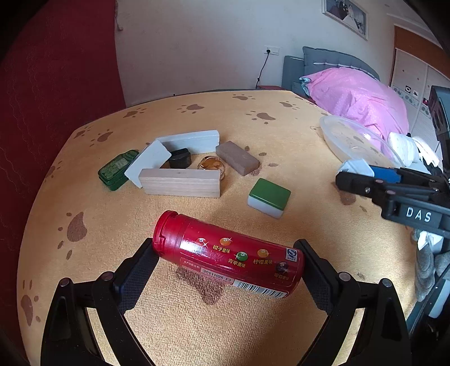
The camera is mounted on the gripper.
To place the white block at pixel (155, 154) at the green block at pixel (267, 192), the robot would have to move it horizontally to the right in the image.
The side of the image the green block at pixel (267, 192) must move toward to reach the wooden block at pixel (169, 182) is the left.
